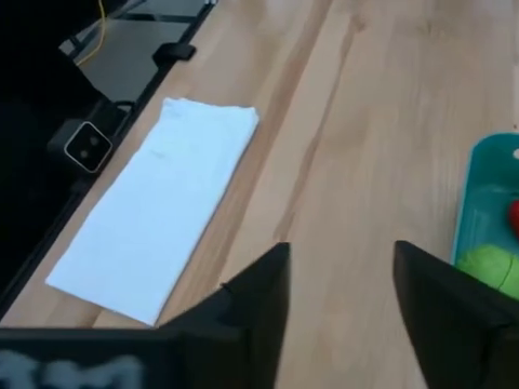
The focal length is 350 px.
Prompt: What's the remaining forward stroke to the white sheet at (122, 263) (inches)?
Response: 7.2 in

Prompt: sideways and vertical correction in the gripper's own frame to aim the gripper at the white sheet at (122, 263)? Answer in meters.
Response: 0.182 m to the left, then 0.114 m down

